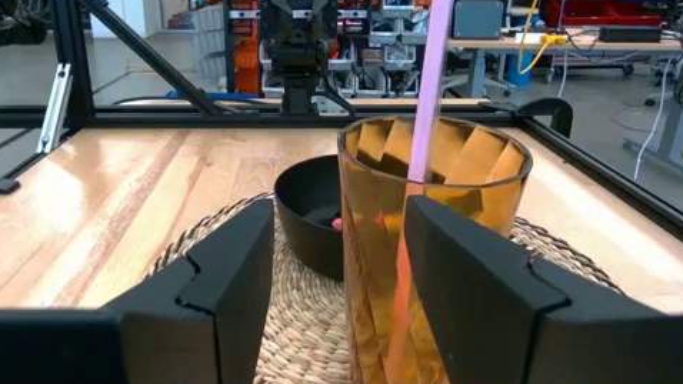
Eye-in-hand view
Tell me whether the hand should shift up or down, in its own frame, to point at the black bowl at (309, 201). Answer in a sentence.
In the tool frame, the vertical direction toward the black bowl at (309, 201) is down.
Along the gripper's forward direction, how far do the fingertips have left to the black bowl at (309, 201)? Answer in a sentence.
Depth-wise, along the approach, the black bowl at (309, 201) lies in front of the fingers by 0.313 m.
